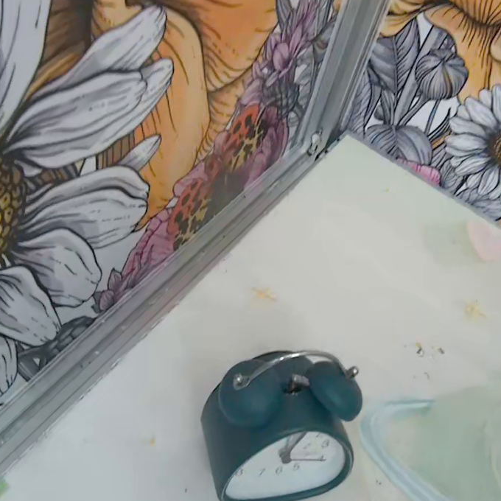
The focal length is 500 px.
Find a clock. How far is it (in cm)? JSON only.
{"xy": [278, 429], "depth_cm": 28.1}
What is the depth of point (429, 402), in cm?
38.6
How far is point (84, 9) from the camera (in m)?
0.22
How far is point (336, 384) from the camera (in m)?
0.28
